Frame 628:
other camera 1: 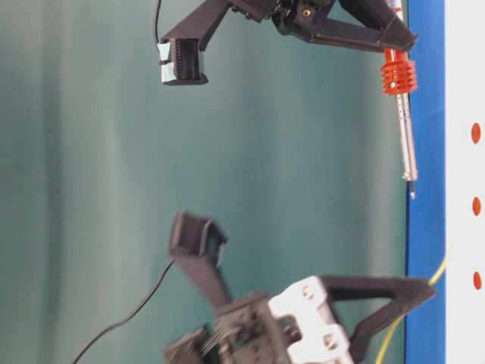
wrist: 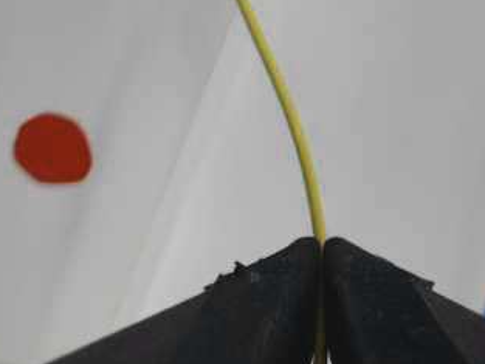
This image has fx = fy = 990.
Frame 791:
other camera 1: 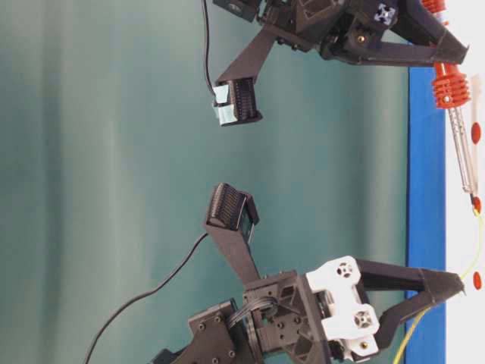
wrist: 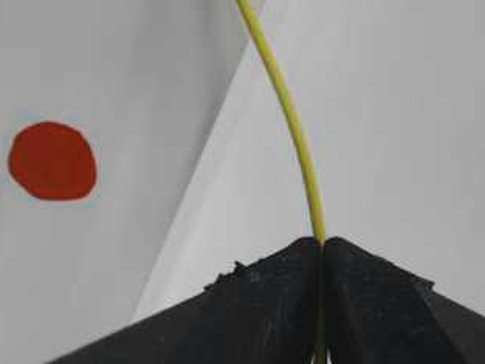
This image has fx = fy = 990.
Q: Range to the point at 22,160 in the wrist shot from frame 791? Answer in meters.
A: 0.193 m
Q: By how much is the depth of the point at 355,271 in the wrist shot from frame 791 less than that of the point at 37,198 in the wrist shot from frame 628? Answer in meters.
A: 0.085 m
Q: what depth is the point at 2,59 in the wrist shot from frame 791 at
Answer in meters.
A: 0.189 m
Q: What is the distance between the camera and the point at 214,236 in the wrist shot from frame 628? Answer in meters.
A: 0.239 m
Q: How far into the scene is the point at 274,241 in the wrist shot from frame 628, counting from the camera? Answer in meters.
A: 0.240 m
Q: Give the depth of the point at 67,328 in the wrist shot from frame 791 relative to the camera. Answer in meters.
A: 0.201 m
